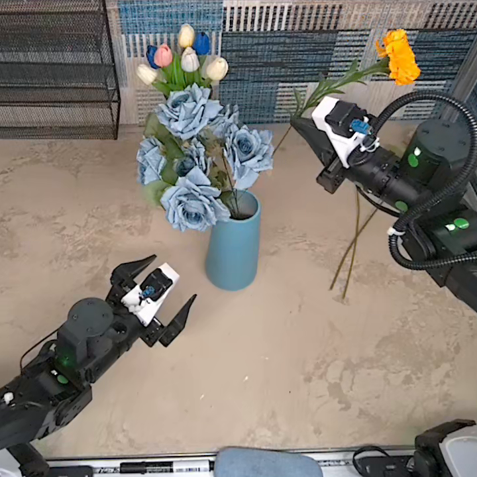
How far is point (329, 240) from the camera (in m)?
1.040
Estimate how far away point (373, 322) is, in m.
0.923
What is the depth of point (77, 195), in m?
1.105
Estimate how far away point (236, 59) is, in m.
1.145
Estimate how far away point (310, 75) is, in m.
1.183
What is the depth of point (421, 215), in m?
0.577
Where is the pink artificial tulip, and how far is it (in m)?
(163, 57), 0.932 m
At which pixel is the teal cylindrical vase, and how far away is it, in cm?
(233, 244), 83.7 cm
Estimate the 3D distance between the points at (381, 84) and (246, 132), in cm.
64.1
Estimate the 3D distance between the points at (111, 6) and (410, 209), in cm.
71.3
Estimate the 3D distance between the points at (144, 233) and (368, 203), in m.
0.496
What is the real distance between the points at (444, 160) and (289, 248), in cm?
53.0
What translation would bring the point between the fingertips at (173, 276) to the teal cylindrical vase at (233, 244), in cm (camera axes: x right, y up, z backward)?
9.9, 4.8, -2.6
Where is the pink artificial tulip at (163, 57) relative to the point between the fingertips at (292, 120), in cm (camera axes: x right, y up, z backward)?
-19.0, 14.3, -23.3
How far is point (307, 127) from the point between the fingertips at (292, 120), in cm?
3.6
